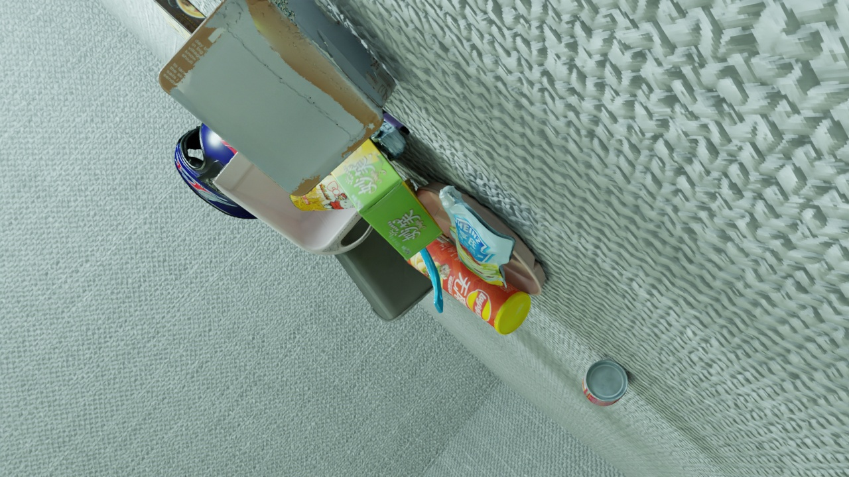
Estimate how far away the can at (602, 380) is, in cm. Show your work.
Edges: (605, 359), (605, 406)
Real size across the line of sight ≈ 7.6 cm
Size in pixels = 406 − 359 = 47 px
Focal length ≈ 610 px
Distance from the camera = focal length × real size ÷ size in pixels = 610 × 7.6 ÷ 47 = 98.6 cm
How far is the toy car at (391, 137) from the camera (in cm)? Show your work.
Edges: (379, 127), (403, 152)
Real size across the line of sight ≈ 4.5 cm
Size in pixels = √((403 − 379)² + (152 − 127)²) = 35 px
Distance from the camera = focal length × real size ÷ size in pixels = 610 × 4.5 ÷ 35 = 78.4 cm
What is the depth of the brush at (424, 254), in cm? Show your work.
Edges: (406, 181), (443, 311)
Real size across the line of sight ≈ 20.1 cm
Size in pixels = √((443 − 406)² + (311 − 181)²) = 135 px
Distance from the camera = focal length × real size ÷ size in pixels = 610 × 20.1 ÷ 135 = 90.8 cm
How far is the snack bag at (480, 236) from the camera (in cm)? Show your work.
Edges: (445, 186), (505, 285)
Real size across the line of sight ≈ 14.4 cm
Size in pixels = √((505 − 445)² + (285 − 186)²) = 116 px
Distance from the camera = focal length × real size ÷ size in pixels = 610 × 14.4 ÷ 116 = 75.7 cm
